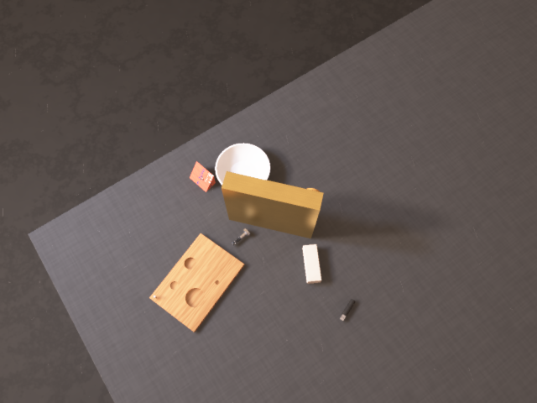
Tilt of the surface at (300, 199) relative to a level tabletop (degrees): 0
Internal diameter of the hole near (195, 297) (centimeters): 4.2
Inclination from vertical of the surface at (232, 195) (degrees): 0
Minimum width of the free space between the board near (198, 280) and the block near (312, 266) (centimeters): 13.5
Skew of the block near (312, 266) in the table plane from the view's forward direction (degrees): 6
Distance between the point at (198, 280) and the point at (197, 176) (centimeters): 25.0
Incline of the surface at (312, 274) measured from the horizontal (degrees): 1
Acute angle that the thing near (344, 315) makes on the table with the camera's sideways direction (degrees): 56
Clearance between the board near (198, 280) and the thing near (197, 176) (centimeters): 10.6
